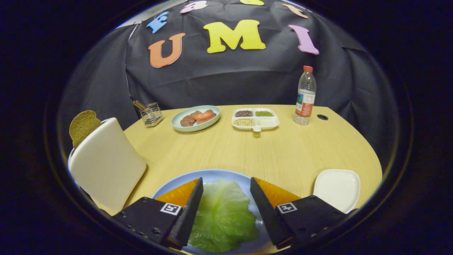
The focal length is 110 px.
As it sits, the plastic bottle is twenty-three centimetres tall.
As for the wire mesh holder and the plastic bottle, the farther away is the wire mesh holder.
